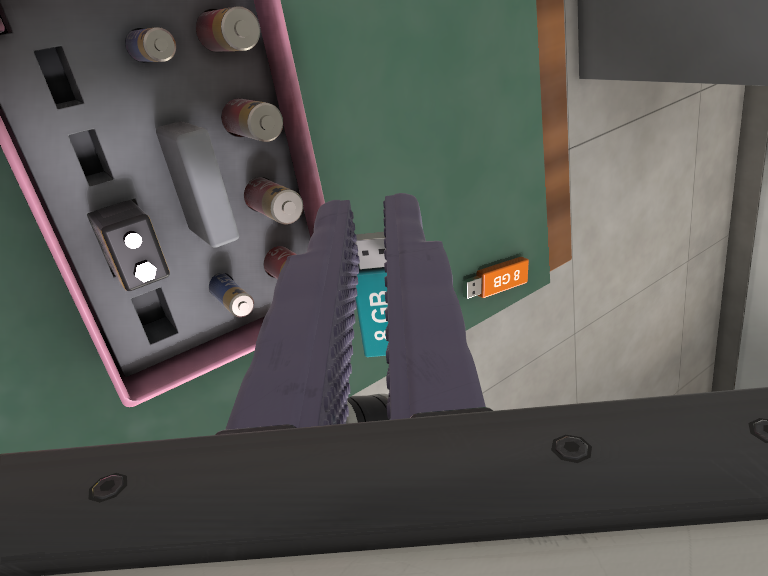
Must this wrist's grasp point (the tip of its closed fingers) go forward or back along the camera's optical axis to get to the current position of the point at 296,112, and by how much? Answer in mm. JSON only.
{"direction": "forward", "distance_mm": 33}

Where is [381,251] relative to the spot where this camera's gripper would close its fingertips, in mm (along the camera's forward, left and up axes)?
(1, -4, -8)

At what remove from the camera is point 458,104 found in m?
0.340

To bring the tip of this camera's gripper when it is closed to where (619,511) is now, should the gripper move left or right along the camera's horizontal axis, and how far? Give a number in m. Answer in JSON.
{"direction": "right", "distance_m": 0.030}

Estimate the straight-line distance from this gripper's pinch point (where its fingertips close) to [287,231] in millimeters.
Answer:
78

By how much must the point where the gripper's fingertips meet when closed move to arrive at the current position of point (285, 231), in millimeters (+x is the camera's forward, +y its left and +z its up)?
(65, 42, 5)

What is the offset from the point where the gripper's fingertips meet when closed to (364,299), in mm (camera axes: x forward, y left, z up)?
(12, 3, -25)

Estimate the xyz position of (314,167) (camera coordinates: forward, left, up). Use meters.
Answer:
(0.251, 0.030, 0.052)

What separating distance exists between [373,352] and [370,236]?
53 millimetres

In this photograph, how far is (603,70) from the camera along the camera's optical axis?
4.663 ft

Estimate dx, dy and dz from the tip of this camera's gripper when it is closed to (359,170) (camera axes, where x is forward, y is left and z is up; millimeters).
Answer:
(110, 9, 43)

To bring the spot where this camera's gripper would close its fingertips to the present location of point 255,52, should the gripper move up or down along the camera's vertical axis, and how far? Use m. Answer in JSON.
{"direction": "up", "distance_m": 0.076}

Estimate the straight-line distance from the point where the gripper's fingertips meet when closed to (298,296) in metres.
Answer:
0.074

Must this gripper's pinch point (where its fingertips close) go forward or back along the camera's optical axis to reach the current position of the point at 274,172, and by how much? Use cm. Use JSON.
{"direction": "forward", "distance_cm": 5.3}

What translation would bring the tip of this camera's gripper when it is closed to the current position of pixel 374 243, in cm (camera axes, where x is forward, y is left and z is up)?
(-0.1, -0.1, -0.5)

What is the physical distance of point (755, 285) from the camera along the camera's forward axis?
2.198 meters

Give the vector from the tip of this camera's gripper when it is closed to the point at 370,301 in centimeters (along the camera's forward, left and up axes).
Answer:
(1.2, 0.1, -2.6)

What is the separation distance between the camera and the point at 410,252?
0.505 ft
